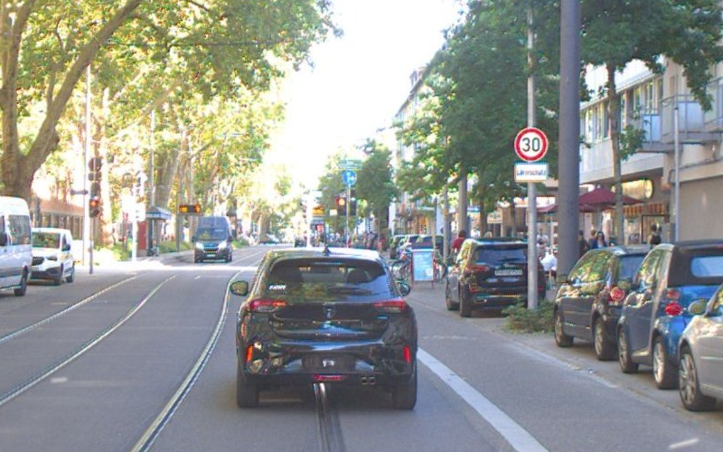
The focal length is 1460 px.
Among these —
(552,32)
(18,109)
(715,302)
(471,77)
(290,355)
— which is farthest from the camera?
(18,109)

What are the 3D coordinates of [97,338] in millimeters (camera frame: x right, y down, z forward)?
(-4170, 1689, 22975)

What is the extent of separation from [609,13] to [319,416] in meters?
15.9

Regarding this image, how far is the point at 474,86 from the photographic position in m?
46.0

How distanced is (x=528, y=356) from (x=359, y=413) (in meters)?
7.43

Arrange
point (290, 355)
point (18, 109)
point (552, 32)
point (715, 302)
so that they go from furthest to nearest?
1. point (18, 109)
2. point (552, 32)
3. point (715, 302)
4. point (290, 355)

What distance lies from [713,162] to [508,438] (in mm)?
27966

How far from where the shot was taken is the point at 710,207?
39252 millimetres

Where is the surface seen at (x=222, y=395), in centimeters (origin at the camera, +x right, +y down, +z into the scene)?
(-140, 163, 1469)

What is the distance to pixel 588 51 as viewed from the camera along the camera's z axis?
25548 mm

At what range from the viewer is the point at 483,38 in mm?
45168

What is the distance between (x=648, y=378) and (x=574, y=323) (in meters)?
4.36

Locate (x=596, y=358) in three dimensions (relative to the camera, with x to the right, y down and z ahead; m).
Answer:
(3.17, 1.70, 19.67)

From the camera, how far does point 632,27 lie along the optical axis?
2623 cm

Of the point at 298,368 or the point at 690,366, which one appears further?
the point at 690,366

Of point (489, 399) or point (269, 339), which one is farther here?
point (489, 399)

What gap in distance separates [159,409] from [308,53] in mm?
42445

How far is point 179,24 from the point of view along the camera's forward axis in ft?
190

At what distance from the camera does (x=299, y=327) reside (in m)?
13.0

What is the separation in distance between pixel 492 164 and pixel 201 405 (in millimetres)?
34205

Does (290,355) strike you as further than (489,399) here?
No

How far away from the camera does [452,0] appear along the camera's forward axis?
46.0m

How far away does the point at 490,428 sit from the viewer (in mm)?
12253
